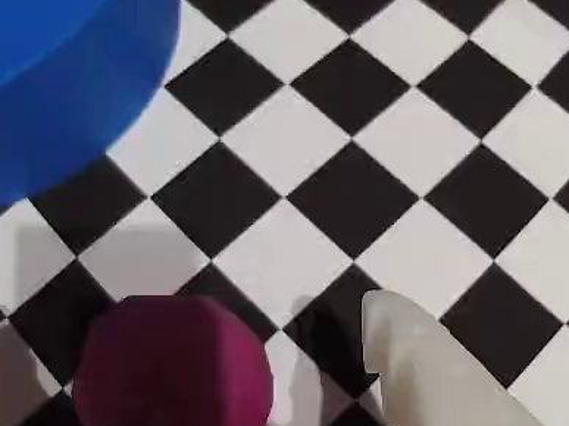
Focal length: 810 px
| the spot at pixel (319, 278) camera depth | 15.9 cm. |
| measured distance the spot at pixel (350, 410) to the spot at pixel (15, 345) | 6.8 cm. |
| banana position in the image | Banana not visible. |
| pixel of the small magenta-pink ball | (172, 387) |
